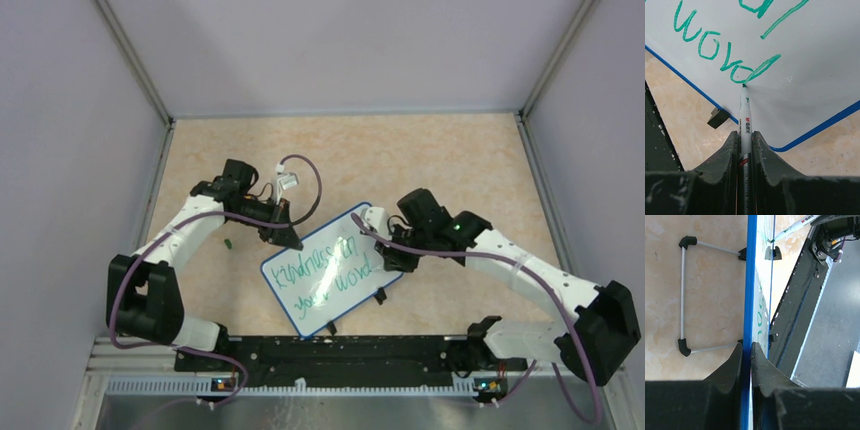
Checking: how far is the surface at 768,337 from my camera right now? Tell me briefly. Somewhere near 36.3cm.
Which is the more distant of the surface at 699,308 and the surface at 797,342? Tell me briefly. It's the surface at 797,342.
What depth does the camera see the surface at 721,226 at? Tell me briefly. That's 28.9cm.
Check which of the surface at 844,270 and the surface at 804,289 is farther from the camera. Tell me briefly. The surface at 844,270, I'd say.
